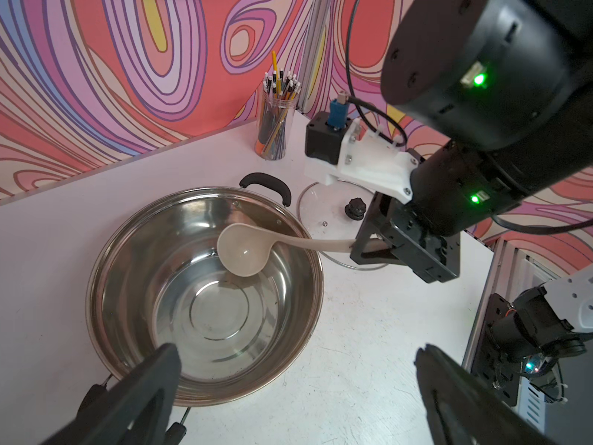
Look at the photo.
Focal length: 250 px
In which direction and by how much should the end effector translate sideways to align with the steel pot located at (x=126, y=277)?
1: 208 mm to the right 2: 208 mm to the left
2
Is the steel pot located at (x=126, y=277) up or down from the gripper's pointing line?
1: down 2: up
1
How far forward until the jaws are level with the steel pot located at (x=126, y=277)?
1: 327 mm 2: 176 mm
2
